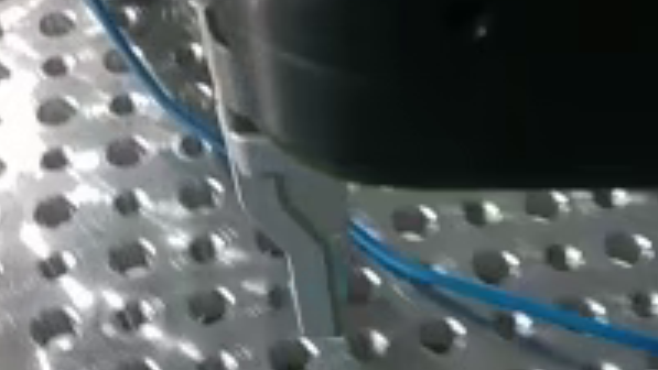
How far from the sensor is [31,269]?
0.670 feet

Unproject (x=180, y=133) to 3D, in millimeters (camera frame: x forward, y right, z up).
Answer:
(226, -32, 11)

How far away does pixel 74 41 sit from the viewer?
0.245m

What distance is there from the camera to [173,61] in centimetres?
24.0

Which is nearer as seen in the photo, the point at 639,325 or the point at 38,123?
the point at 639,325

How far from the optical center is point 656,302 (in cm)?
19.4

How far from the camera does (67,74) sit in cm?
23.8

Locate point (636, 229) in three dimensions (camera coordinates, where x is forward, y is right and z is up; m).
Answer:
(0.204, 0.064, -0.009)

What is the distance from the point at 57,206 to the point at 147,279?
27 mm

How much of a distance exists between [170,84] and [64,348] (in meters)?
0.070

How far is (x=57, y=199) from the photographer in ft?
0.707

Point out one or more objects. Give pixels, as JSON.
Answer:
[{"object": "blue cable", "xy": [557, 318]}]

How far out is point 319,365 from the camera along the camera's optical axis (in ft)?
0.616

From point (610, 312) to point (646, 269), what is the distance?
14mm

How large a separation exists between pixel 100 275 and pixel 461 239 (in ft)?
0.235

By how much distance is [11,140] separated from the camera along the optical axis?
0.226 meters

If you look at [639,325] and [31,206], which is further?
[31,206]
